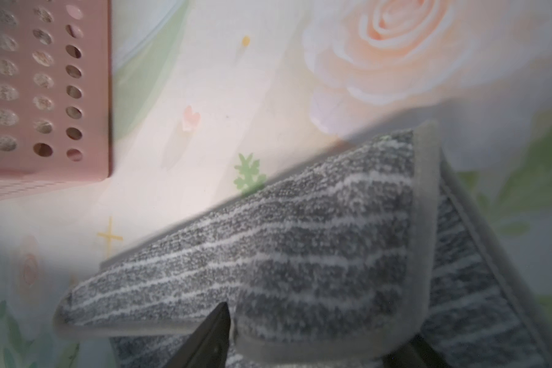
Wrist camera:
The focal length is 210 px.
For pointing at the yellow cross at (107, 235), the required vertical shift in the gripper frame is down.
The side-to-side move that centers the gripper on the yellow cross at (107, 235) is 15.8cm left.
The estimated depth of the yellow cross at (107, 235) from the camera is 17.1cm.
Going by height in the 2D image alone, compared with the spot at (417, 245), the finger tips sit lower.
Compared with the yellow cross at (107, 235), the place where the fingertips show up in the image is lower.
